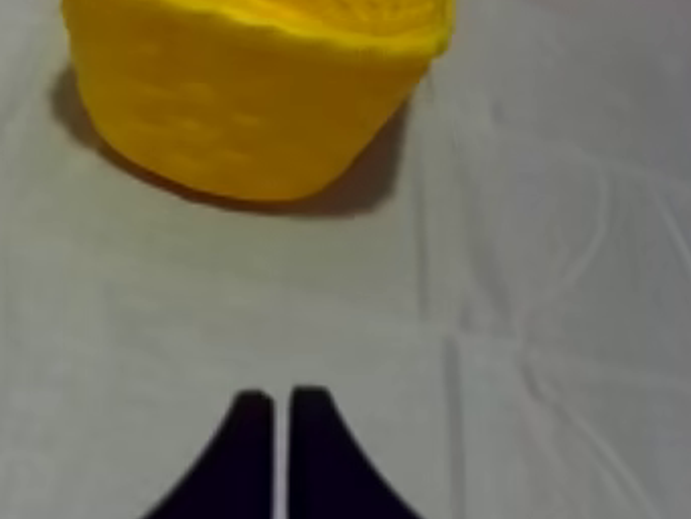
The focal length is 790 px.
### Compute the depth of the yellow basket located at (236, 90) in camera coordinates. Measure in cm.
31 cm

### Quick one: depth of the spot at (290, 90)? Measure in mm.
312 mm

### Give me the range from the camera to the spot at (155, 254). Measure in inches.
13 in

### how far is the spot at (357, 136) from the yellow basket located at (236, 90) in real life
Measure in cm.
6 cm

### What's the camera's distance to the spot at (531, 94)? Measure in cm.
53 cm

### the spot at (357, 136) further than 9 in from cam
yes

